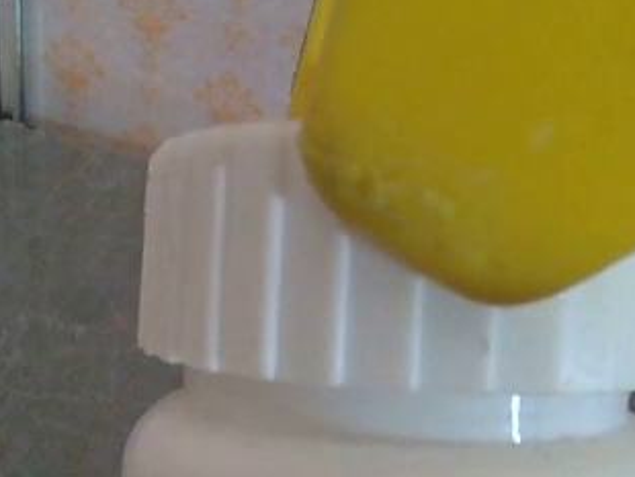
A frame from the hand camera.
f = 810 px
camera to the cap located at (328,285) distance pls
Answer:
2.1 inches
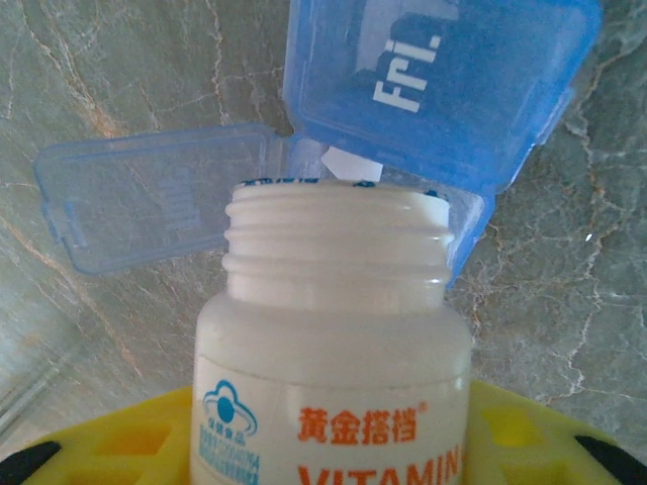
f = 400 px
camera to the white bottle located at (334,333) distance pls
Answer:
2.2 inches
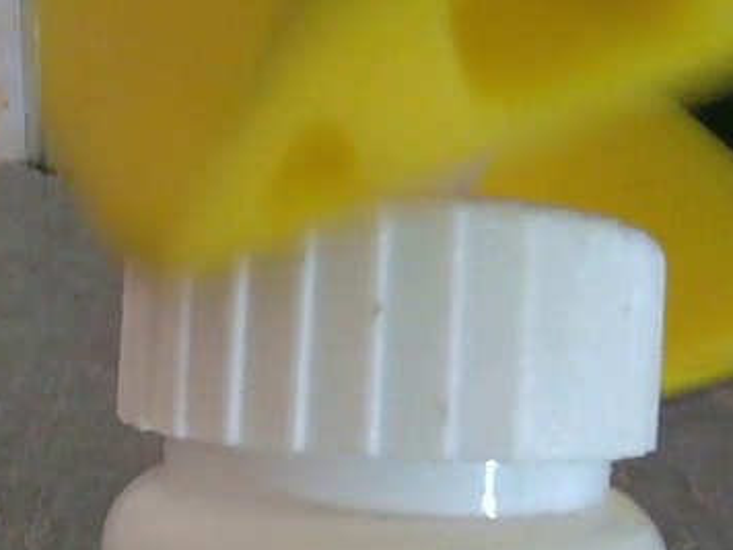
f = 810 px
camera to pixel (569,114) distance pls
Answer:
1.7 inches
